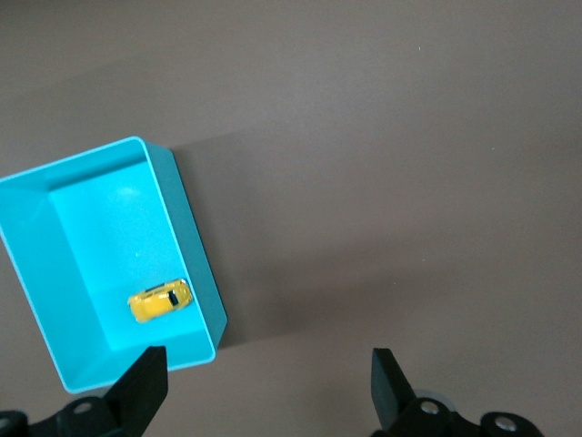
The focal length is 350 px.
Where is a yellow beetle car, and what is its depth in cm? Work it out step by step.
Pixel: (166, 298)
Endpoints: (155, 287), (165, 313)
Apparent size = √((165 - 155)² + (313 - 287)²) = 28 px
Real size ≈ 4.5 cm
Distance = focal length · real size / apparent size = 350 · 4.5 / 28 = 56.2 cm
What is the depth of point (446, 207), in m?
0.525
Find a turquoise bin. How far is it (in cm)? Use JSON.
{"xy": [97, 227], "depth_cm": 56.9}
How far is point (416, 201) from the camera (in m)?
0.527
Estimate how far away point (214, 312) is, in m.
0.524
